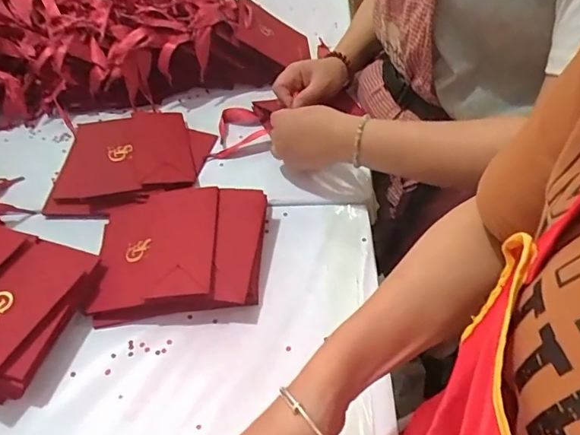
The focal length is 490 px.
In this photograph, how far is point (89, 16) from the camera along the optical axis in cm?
71.8

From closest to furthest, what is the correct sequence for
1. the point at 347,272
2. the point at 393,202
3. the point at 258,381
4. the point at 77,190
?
1. the point at 258,381
2. the point at 347,272
3. the point at 77,190
4. the point at 393,202

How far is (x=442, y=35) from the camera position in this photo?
51.6 cm

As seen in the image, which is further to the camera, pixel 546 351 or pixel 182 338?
pixel 182 338

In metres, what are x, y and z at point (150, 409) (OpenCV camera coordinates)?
(-0.127, 0.175, 0.448)

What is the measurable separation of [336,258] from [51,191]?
0.382m

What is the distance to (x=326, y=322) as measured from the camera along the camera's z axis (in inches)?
19.53

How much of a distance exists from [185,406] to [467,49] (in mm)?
456

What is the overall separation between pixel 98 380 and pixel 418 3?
0.503m

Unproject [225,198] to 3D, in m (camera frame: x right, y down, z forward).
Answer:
(-0.075, -0.021, 0.564)

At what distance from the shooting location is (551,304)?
0.574ft

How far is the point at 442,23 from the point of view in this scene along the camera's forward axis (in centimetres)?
50.5

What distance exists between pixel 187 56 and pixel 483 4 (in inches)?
15.53

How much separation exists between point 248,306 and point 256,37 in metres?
0.459

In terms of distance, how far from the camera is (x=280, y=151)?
571 mm

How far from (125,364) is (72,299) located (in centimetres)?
8.3

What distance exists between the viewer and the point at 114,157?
2.067 feet

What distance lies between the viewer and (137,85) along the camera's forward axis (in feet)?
2.300

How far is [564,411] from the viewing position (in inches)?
6.32

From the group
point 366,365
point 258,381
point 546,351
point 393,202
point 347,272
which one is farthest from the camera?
point 393,202

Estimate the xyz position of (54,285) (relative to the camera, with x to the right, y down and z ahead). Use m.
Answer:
(-0.235, 0.068, 0.488)

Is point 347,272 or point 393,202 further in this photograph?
point 393,202
